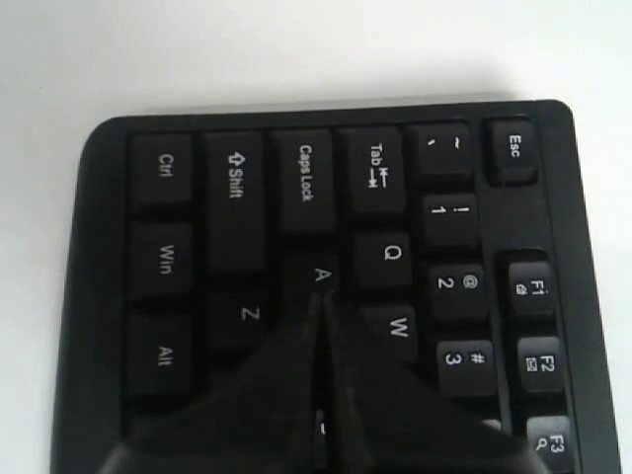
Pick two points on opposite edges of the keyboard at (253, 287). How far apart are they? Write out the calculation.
Physical size: about 13.9 cm
Edge pixels: (66, 287), (594, 287)
Size in the image = 594 - 66 = 528 px
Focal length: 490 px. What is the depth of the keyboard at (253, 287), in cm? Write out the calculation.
Distance from the camera = focal length * physical size / size in the image = 490 * 13.9 / 528 = 12.9 cm
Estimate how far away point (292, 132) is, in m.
0.13
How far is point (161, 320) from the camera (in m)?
0.12
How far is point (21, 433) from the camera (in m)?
0.13
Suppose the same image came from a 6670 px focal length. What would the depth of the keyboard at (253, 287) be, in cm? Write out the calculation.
Distance from the camera = focal length * physical size / size in the image = 6670 * 13.9 / 528 = 175.6 cm
